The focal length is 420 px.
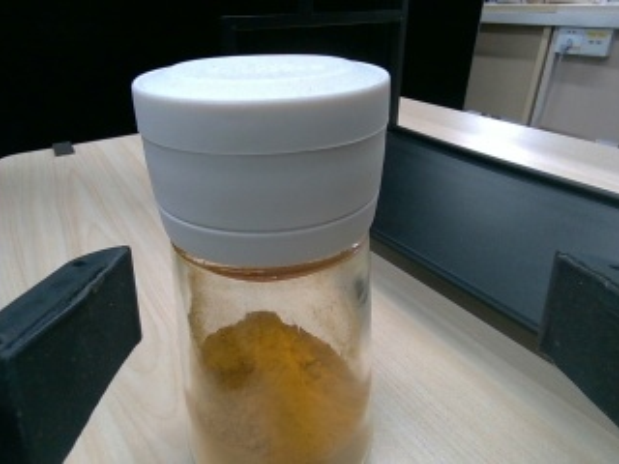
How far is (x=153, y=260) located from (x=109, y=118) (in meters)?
1.09

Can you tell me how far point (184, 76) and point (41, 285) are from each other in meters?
0.06

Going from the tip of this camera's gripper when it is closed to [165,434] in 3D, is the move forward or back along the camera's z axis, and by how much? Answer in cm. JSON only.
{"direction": "forward", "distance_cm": 7.2}

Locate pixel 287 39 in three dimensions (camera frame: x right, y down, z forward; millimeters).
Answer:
(-22, -185, 402)

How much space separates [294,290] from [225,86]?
51 millimetres

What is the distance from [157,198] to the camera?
0.10 metres

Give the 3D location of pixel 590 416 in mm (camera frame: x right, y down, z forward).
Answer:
(128, 84, 194)

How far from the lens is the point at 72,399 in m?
0.07

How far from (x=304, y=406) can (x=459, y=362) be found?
0.416ft

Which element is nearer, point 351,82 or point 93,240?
point 351,82

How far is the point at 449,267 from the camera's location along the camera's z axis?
0.28 metres

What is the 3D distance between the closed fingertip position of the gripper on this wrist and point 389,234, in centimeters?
21.2

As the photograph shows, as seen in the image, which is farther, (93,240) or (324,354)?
(93,240)

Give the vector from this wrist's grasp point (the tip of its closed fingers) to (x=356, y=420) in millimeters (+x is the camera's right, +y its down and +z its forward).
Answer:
(11, 57, 30)

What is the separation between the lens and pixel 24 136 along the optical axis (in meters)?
1.12

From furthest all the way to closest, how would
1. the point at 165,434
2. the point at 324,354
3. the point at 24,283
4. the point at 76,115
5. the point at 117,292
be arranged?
1. the point at 76,115
2. the point at 24,283
3. the point at 165,434
4. the point at 324,354
5. the point at 117,292

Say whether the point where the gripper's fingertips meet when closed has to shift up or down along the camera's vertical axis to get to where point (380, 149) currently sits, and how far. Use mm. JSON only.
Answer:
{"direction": "up", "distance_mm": 27}

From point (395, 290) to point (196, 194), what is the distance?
0.669ft

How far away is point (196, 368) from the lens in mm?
128

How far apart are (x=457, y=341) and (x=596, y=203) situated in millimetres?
212

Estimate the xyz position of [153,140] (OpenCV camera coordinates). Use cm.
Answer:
(-3.5, -2.0, 9.3)

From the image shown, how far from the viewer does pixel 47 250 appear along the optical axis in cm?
31.4

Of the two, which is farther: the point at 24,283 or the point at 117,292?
the point at 24,283

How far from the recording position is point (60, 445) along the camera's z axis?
0.07 meters

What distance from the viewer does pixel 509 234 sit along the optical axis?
31.7cm

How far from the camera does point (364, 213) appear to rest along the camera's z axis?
106 mm

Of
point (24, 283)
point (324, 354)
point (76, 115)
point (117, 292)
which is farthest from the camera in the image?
point (76, 115)
